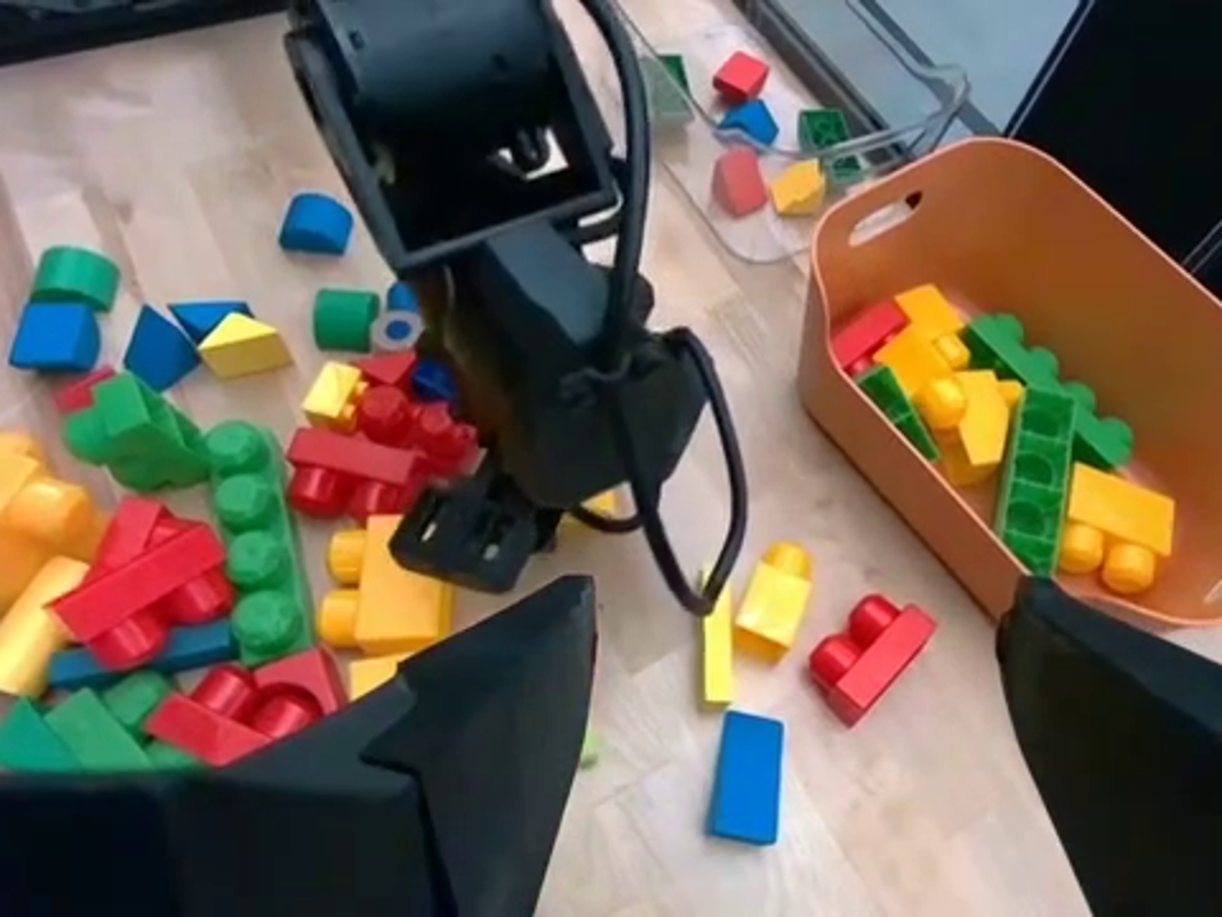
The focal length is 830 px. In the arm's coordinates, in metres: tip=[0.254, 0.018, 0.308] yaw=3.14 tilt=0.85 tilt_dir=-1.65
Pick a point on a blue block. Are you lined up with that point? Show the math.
Blue block: pixel (742, 816)
Spot straight below the gripper: (687, 815)
Error right in the picture ≈ 0.024 m
Error up in the picture ≈ -0.002 m
Picture right, in the arm's axes = (cos(yaw), sin(yaw)) = (cos(3.14), sin(3.14)) = (-1.000, 0.002)
Picture up, in the arm's axes = (-sin(yaw), cos(yaw)) = (-0.002, -1.000)
Move = error right * picture right + error up * picture up = 0.024 * (-1.000, 0.002) + (-0.002) * (-0.002, -1.000) = (-0.024, 0.002) m
New position = tip + move = (0.254, 0.018) + (-0.024, 0.002) = (0.230, 0.020) m
Distance to move = sqrt((-0.024)^2 + 0.002^2) = 0.024 m
Lined up (within 0.02 m)? 0.024 >= 0.02, so no
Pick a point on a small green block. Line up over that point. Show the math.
Small green block: pixel (24, 747)
Spot straight below the gripper: (687, 815)
Error right in the picture ≈ -0.277 m
Error up in the picture ≈ 0.019 m
Picture right, in the arm's axes = (cos(yaw), sin(yaw)) = (cos(3.14), sin(3.14)) = (-1.000, 0.002)
Picture up, in the arm's axes = (-sin(yaw), cos(yaw)) = (-0.002, -1.000)
Move = error right * picture right + error up * picture up = -0.277 * (-1.000, 0.002) + 0.019 * (-0.002, -1.000) = (0.277, -0.020) m
New position = tip + move = (0.254, 0.018) + (0.277, -0.020) = (0.531, -0.002) m
Distance to move = sqrt(0.277^2 + (-0.020)^2) = 0.278 m
Already lined up (within 0.02 m)? 0.278 >= 0.02, so no
